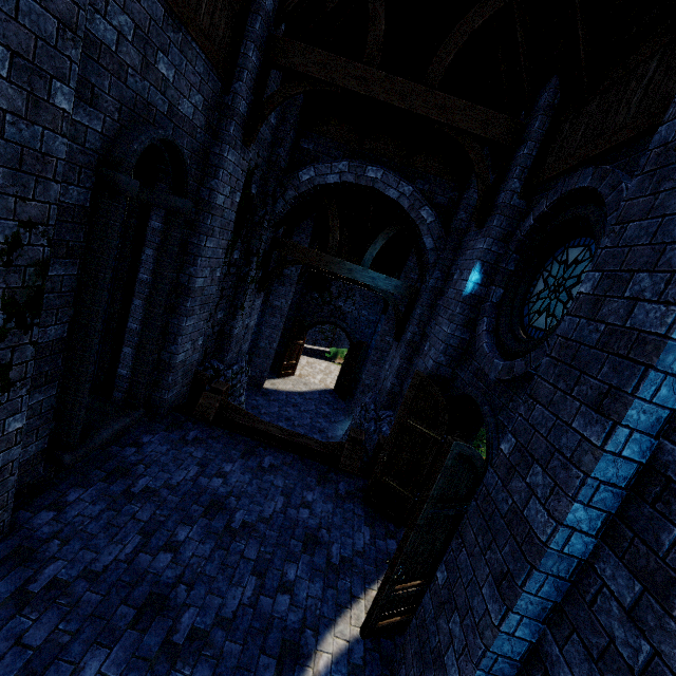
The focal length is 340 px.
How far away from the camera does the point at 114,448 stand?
5410 millimetres

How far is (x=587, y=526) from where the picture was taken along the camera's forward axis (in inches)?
85.3

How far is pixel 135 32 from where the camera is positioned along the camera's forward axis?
3449 millimetres

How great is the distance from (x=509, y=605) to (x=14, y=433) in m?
4.60

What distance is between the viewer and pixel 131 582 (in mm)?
3656

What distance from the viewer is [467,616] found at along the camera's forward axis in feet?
8.89

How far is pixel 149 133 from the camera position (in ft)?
12.4

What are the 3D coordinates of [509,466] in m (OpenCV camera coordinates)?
(1.45, 1.08, 2.85)

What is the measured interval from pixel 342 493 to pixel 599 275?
209 inches

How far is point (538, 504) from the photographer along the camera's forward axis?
7.82 feet

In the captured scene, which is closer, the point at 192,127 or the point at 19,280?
the point at 19,280

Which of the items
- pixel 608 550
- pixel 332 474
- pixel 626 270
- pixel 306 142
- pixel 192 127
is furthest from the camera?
pixel 306 142

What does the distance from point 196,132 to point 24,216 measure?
122 inches

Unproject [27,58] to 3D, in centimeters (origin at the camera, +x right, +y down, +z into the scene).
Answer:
(-217, -196, 237)

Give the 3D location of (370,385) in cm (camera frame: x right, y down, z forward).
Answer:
(150, 219, 1577)

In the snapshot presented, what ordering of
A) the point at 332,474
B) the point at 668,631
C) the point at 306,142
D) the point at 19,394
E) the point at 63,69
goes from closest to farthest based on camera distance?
the point at 668,631
the point at 63,69
the point at 19,394
the point at 332,474
the point at 306,142

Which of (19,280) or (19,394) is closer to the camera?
(19,280)

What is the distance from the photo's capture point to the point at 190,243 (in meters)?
5.81

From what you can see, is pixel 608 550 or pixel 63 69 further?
pixel 63 69

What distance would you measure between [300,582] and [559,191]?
5.92 m

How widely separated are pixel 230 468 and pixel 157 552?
1.87 meters

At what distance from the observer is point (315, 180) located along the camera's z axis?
8375mm

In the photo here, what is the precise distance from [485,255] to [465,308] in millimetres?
918
